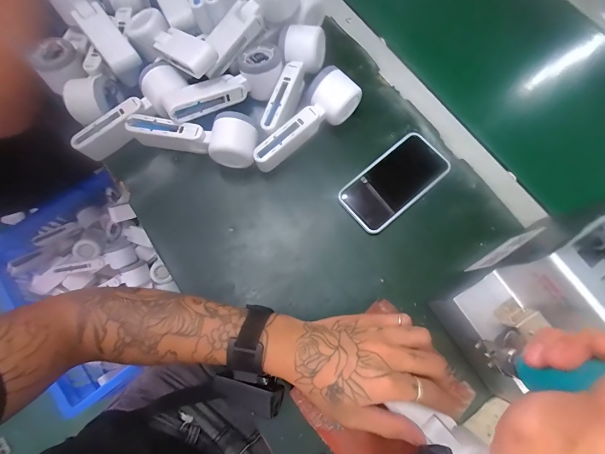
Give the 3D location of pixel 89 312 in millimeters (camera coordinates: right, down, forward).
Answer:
(-201, 80, 289)

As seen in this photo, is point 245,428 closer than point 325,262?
No

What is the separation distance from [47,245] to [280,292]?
0.70m

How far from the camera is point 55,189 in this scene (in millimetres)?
702

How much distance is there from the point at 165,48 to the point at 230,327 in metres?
0.35

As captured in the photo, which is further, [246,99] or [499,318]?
[246,99]

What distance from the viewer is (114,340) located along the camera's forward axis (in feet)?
0.96

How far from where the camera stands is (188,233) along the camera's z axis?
0.38 metres

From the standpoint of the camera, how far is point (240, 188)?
0.41m

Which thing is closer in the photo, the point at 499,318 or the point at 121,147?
the point at 499,318

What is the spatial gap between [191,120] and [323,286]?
26.5 cm

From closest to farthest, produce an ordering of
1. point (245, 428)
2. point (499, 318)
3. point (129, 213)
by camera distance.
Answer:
point (499, 318) → point (245, 428) → point (129, 213)

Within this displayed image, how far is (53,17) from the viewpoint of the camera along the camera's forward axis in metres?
0.35

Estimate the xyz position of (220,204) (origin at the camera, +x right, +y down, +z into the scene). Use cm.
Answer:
(-10.9, -3.0, 40.7)

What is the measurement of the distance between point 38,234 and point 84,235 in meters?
0.10

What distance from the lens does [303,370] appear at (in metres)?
0.28

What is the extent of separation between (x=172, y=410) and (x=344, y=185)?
40.1 cm

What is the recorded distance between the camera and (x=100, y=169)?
703 millimetres

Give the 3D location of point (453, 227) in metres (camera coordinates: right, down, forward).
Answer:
(0.198, 0.001, 0.400)

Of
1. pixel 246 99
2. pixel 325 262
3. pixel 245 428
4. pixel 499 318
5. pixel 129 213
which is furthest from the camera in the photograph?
pixel 129 213

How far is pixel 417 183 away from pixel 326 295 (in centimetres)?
18.5

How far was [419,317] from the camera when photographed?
0.37m

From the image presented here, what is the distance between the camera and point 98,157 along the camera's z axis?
1.355ft
